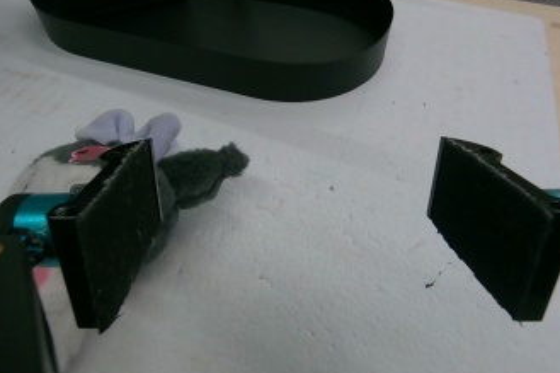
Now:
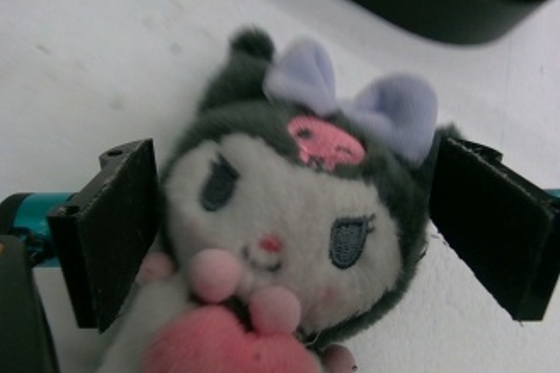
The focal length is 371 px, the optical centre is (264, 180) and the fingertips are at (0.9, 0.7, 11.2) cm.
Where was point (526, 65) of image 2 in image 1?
[378, 102]
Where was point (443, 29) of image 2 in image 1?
[298, 92]
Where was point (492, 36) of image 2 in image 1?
[347, 88]
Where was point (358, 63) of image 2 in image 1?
[219, 126]
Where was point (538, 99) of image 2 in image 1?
[387, 124]
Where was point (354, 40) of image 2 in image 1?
[218, 111]
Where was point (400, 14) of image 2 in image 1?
[256, 89]
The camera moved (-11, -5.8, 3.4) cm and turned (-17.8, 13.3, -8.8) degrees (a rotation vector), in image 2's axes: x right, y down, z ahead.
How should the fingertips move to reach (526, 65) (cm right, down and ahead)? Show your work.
In image 1: (378, 102)
Lens distortion: small
Without the rotation = (378, 102) rotated by (17.8, -13.3, 8.8) degrees = (316, -10)
Parallax in x = 316 - 526 = -210 px
Pixels from centre = 316 - 264 = 52 px
Depth = (focal length * move right - pixels from centre * move ahead) / parallax = (371 * (-11) - 52 * 3.4) / (-210) = (-4081 - 176.8) / (-210) = -4257.8 / (-210) = 20.3 cm
Right of the camera ~ 14.5 cm
Down from the camera ~ -6.3 cm
Offset = (right, down, depth) - fingertips = (14.5, -6.3, 20.3) - (0.9, 0.7, 11.2) = (13.6, -7.0, 9.1) cm
Would closing now pinch that exact spot? no
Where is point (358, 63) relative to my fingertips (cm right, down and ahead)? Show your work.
In image 1: (219, 126)
Lens distortion: small
Without the rotation = (219, 126) rotated by (17.8, -13.3, 8.8) degrees = (137, -24)
Parallax in x = 137 - 358 = -221 px
Pixels from centre = 137 - 264 = -127 px
Depth = (focal length * move right - pixels from centre * move ahead) / parallax = (371 * (-11) - (-127) * 3.4) / (-221) = (-4081 - (-431.8)) / (-221) = -3649.2 / (-221) = 16.5 cm
Right of the camera = (x - centre x) * depth / focal length = (358 - 264) * 16.5 / 371 = 4.2 cm
Down from the camera = (y - centre y) * depth / focal length = (63 - 180) * 16.5 / 371 = -5.2 cm
Offset = (right, down, depth) - fingertips = (4.2, -5.2, 16.5) - (0.9, 0.7, 11.2) = (3.3, -5.9, 5.3) cm
Would closing now pinch that exact spot? no
